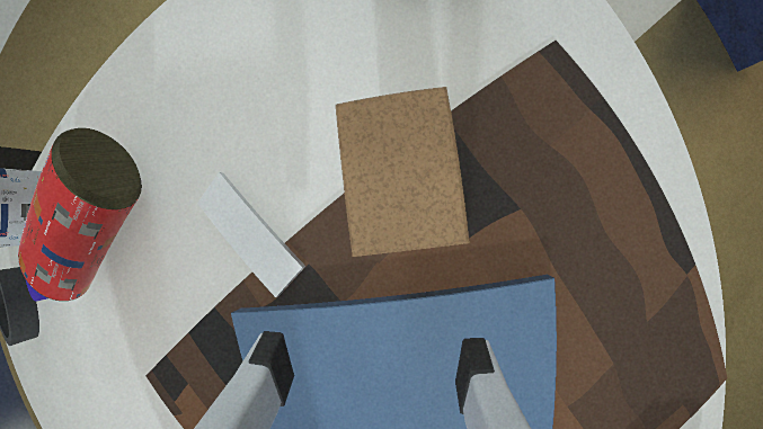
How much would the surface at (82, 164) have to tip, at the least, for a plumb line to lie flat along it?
0°
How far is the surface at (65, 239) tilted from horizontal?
54°
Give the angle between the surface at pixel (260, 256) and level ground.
0°
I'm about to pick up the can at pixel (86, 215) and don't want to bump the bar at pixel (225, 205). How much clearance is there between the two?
5.0 cm
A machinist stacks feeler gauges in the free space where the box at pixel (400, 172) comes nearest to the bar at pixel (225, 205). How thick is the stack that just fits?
4.9 cm
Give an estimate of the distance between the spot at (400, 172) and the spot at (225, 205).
13.1 cm
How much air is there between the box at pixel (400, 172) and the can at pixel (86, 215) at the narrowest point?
15.7 cm
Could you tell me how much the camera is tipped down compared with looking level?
81°
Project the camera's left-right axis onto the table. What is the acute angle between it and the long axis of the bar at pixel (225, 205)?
44°
